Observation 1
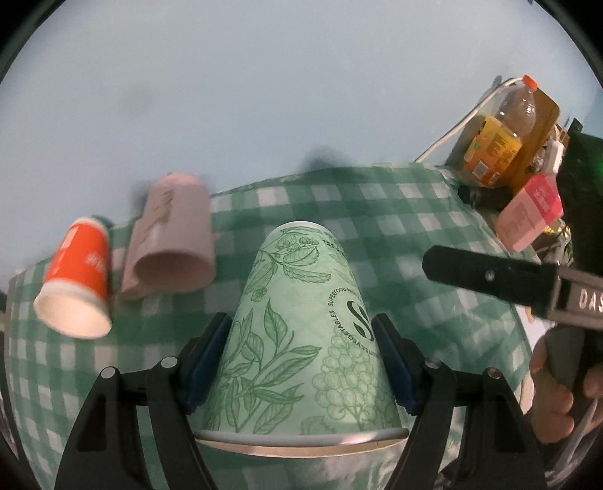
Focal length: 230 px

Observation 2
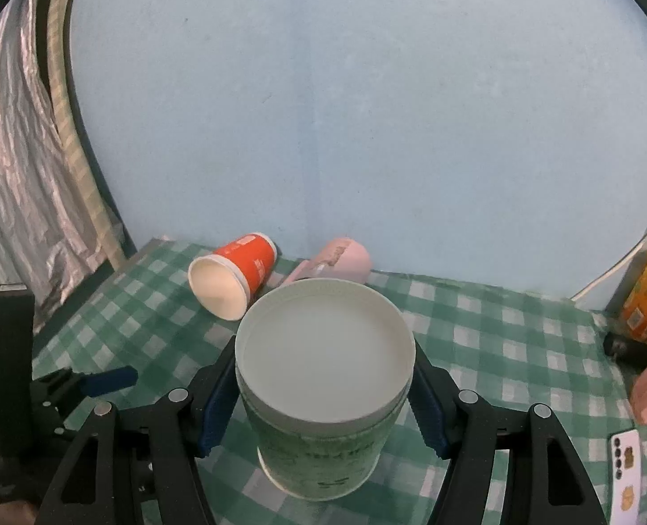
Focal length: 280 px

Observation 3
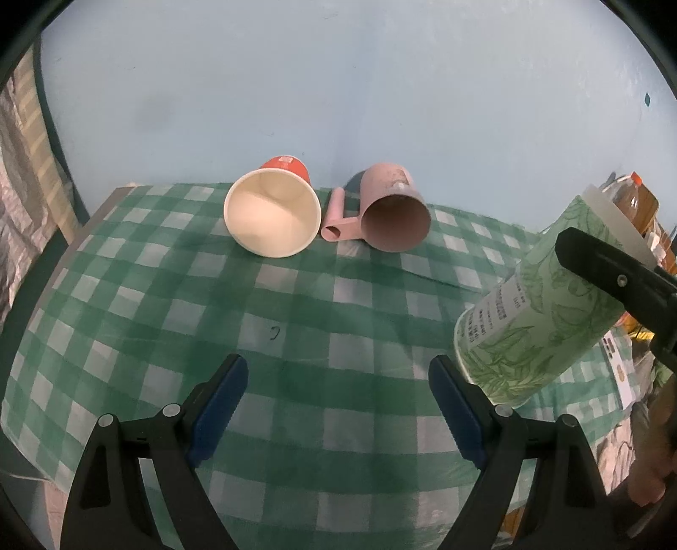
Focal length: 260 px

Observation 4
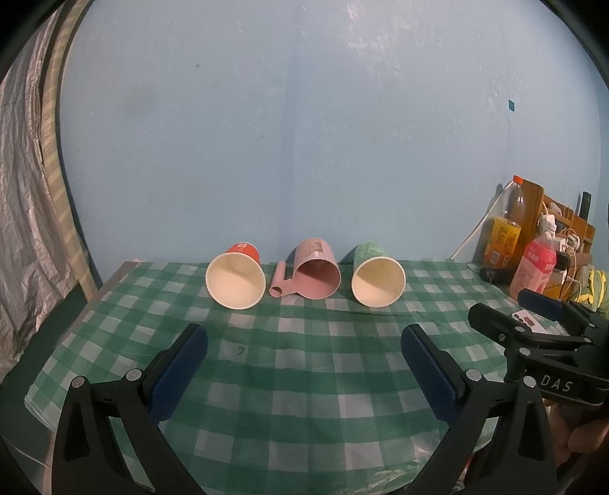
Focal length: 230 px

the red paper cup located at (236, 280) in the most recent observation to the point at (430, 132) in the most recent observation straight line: 18.3 inches
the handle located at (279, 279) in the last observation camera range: 15.1 inches
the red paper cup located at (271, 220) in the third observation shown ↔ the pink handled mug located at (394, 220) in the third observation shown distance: 5.5 inches
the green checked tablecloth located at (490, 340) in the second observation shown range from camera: 11.1 inches
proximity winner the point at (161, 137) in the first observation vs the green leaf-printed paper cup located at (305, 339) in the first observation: The green leaf-printed paper cup located at (305, 339) in the first observation
